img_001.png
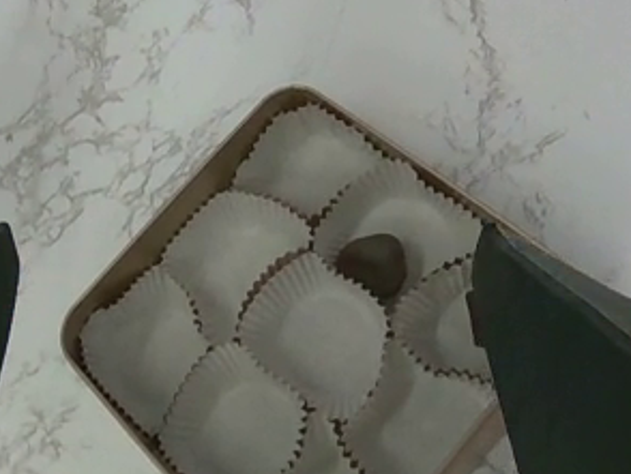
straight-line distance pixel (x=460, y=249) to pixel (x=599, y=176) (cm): 8.4
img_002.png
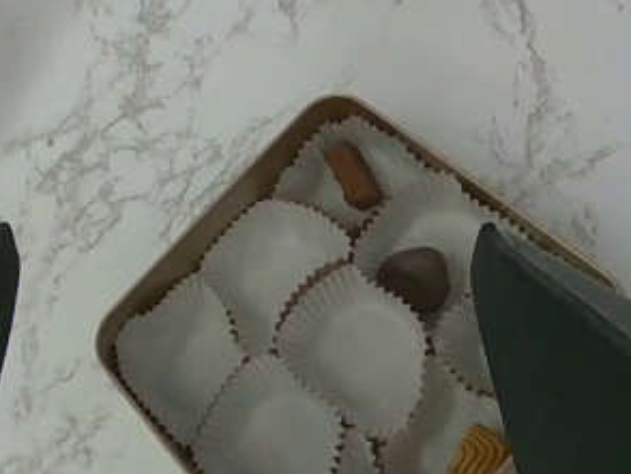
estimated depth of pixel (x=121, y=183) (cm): 51.4
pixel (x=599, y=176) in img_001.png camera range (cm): 43.4
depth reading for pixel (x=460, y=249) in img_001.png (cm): 41.5
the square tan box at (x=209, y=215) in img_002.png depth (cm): 42.8
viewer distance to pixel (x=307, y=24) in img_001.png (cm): 51.3
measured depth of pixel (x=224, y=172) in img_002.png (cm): 49.5
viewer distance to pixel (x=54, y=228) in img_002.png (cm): 51.5
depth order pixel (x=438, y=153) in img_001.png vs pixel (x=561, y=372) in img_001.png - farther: pixel (x=438, y=153) in img_001.png
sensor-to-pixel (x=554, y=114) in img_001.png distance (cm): 45.2
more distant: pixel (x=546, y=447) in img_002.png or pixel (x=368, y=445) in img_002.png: pixel (x=368, y=445) in img_002.png
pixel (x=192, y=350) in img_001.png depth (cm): 42.7
